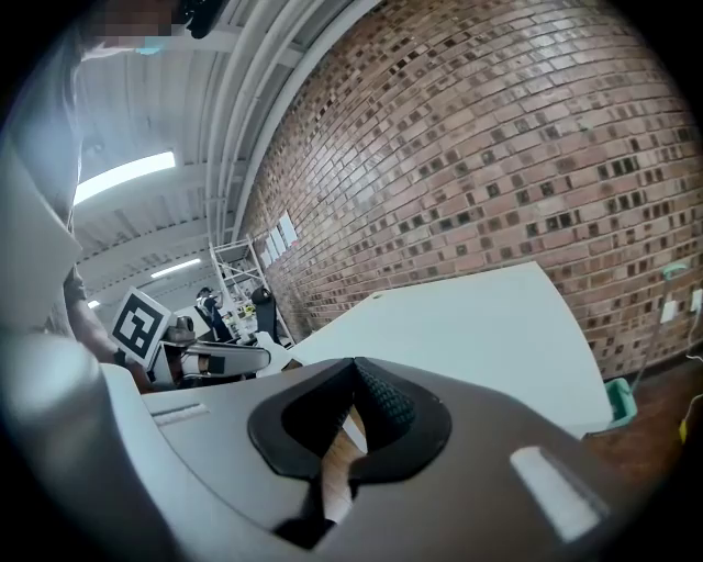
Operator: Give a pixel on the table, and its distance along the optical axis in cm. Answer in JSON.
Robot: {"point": [472, 324], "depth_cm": 32}
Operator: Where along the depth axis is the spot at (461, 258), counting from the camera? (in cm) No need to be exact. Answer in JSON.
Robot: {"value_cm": 62}
